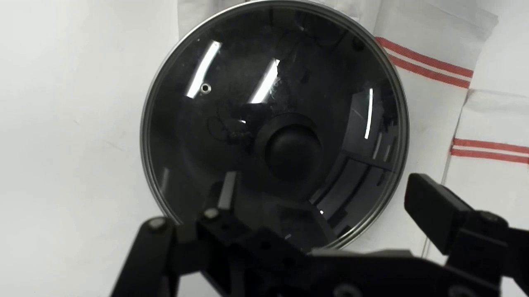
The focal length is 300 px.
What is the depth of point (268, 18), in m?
0.255
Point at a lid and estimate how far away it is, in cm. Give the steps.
Position in the image: (276, 111)
Endpoints: (149, 90), (406, 149)
Span in pixels = sqrt((406 - 149)**2 + (149 - 90)**2) = 264 px
Physical span ~ 24.2 cm
Depth = focal length * physical span / span in pixels = 300 * 24.2 / 264 = 27.5 cm
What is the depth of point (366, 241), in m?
0.440
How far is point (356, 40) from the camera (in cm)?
27.2
